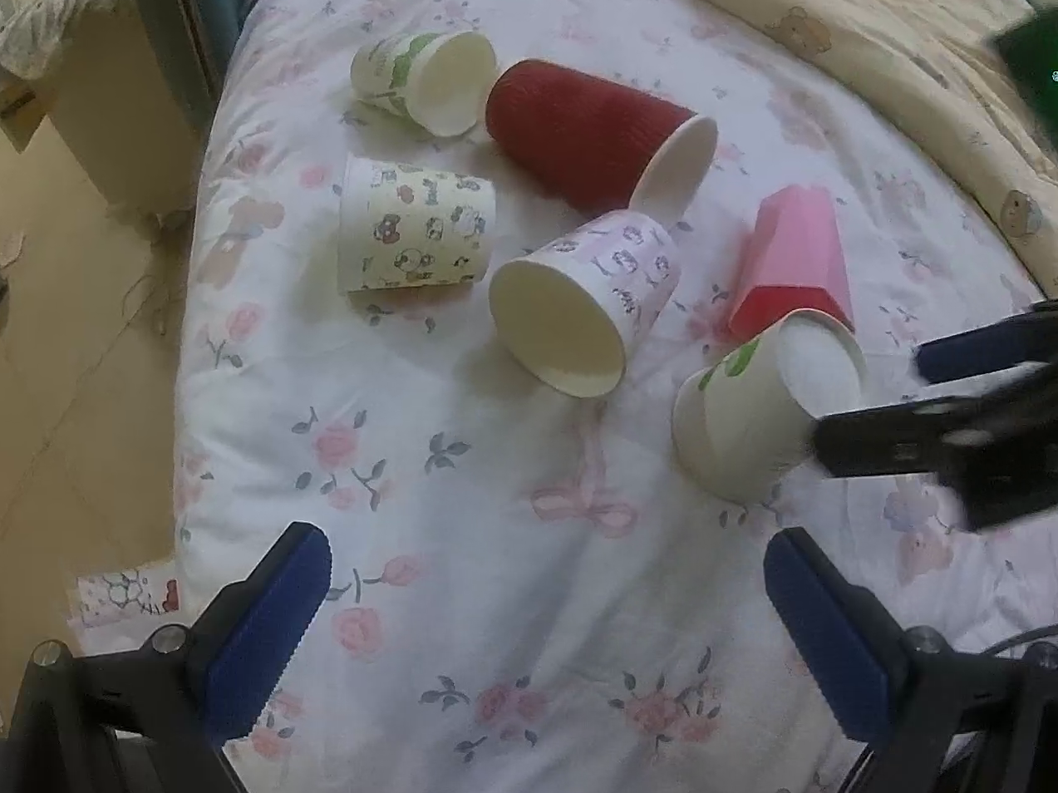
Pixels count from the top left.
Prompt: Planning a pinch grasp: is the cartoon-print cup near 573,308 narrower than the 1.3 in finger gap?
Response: no

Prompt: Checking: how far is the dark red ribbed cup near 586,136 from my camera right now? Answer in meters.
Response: 0.240 m

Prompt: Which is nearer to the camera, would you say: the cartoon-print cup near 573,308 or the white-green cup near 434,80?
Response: the cartoon-print cup

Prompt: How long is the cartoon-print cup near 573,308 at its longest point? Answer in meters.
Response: 0.089 m

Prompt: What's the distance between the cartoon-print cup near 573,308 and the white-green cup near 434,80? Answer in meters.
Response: 0.183 m

